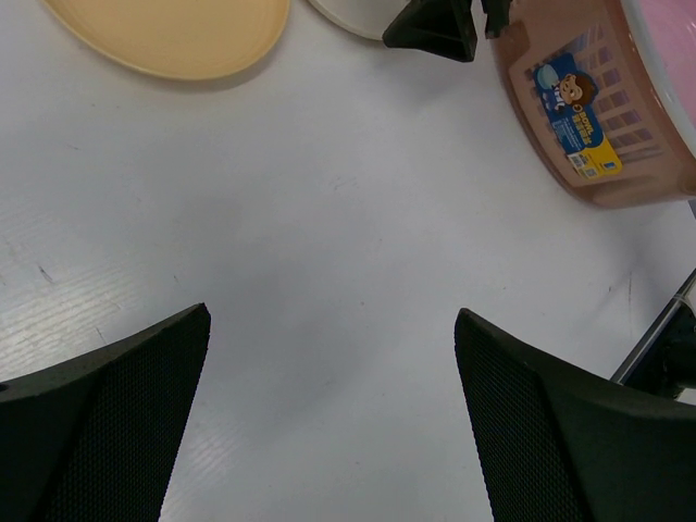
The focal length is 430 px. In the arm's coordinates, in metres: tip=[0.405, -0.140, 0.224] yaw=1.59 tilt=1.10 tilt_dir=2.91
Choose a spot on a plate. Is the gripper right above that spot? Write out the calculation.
Plate: pixel (165, 38)
Going straight down, the gripper lands at: (226, 324)
Offset right in the image: about -0.062 m
Offset up in the image: about 0.221 m
Image right, in the arm's axes = (cos(yaw), sin(yaw)) = (cos(1.59), sin(1.59)) = (-0.019, 1.000)
Image up, in the arm's axes = (-sin(yaw), cos(yaw)) = (-1.000, -0.019)
Move = offset right * image right + offset up * image up = -0.062 * (-0.019, 1.000) + 0.221 * (-1.000, -0.019) = (-0.220, -0.066) m
New position = tip + move = (0.405, -0.140) + (-0.220, -0.066) = (0.185, -0.206) m
Distance to move = sqrt((-0.220)^2 + (-0.066)^2) = 0.230 m
Lined up (within 0.02 m)? 0.230 >= 0.02, so no
